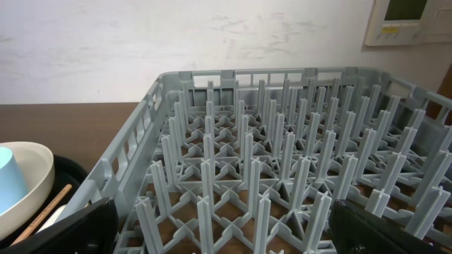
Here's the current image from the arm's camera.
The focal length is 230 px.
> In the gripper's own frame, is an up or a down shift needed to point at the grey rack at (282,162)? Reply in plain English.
It's down in the gripper's frame.
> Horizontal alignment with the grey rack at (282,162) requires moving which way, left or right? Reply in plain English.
Right, as far as I can tell.
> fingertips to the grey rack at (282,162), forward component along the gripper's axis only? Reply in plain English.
Roughly 19.5 cm ahead of the tips.
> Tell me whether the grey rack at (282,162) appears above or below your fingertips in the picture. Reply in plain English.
The grey rack at (282,162) appears above the fingertips in the picture.
